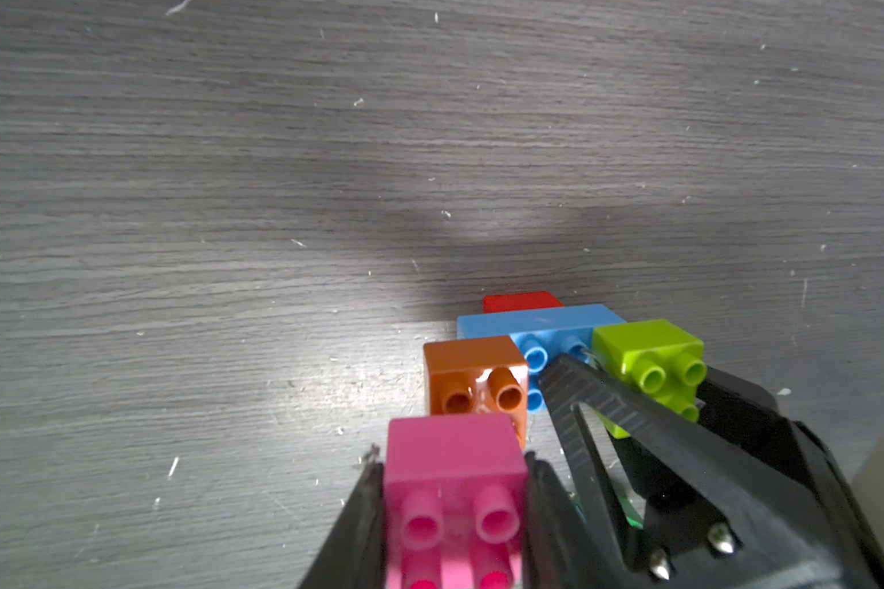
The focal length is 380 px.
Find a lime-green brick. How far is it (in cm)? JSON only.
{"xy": [648, 354], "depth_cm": 12.9}
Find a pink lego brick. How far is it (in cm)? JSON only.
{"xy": [454, 469], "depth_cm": 7.9}
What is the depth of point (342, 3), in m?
0.14
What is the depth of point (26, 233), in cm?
13.5
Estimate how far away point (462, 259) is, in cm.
16.9
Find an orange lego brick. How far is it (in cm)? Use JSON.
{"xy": [477, 371], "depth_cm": 11.4}
